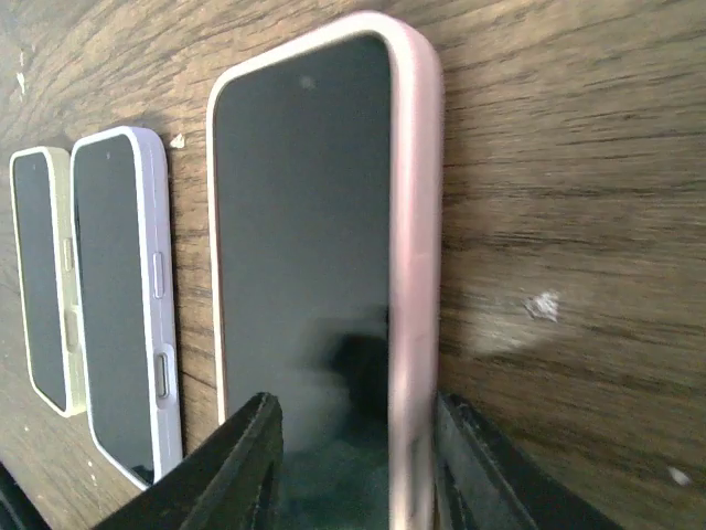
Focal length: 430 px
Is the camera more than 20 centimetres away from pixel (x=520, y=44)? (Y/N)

N.

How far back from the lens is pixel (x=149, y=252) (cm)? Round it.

It's about 16 centimetres away.

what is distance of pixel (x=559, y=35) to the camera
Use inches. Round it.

3 inches, roughly.

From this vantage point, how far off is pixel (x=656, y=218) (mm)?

It's 71 millimetres away.

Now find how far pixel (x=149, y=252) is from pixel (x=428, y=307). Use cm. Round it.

Just about 12 centimetres.

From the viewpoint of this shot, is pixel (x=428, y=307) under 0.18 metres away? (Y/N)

Y.

